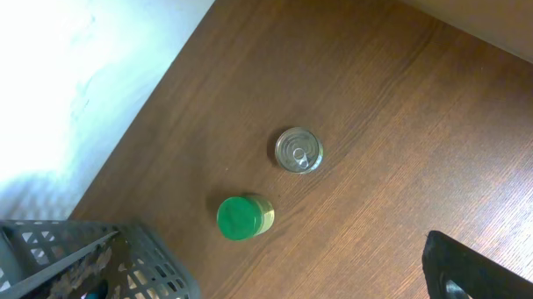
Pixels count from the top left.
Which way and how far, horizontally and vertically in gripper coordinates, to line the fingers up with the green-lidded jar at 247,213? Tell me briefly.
You'd move 48 mm to the left and 201 mm down.
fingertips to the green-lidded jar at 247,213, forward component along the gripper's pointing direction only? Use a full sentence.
Along the tool axis, the green-lidded jar at 247,213 sits beyond the tool tip by 268 mm.
